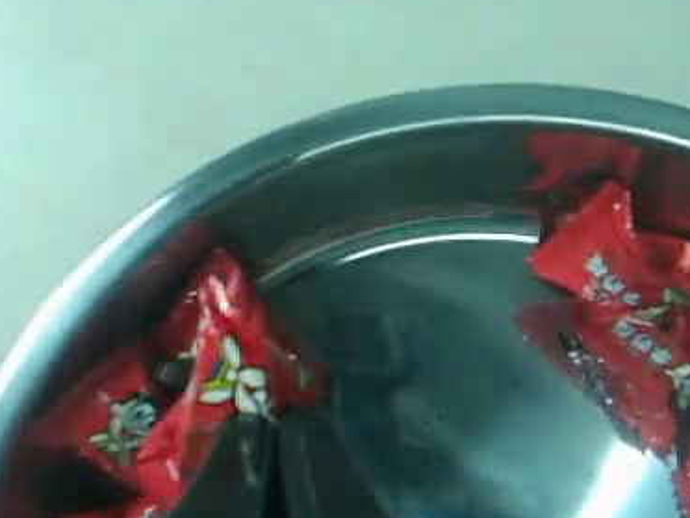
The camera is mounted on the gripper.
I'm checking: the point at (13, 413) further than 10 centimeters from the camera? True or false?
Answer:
True
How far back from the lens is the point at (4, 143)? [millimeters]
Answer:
The camera is 218 millimeters from the point at (4, 143).
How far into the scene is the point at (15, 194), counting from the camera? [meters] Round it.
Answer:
0.22 meters.
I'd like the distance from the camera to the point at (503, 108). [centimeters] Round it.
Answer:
Around 17 centimeters.
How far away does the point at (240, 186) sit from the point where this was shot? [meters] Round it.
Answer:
Roughly 0.17 meters from the viewpoint.
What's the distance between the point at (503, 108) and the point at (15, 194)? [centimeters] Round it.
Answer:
Roughly 12 centimeters in a straight line.
